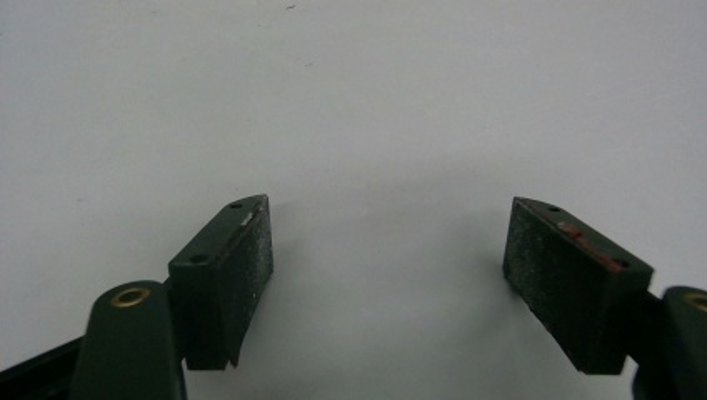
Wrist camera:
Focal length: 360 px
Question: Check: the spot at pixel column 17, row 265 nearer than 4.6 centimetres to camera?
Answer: no

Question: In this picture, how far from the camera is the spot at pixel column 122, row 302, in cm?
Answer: Roughly 6.0 centimetres from the viewpoint.

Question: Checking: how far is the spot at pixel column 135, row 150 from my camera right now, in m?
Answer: Roughly 0.128 metres from the viewpoint.

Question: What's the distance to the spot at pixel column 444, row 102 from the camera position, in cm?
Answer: Maybe 14.1 centimetres.

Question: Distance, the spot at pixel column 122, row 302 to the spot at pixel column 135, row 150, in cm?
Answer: Close to 8.5 centimetres.

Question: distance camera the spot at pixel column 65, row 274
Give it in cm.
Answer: That's 10.6 centimetres.

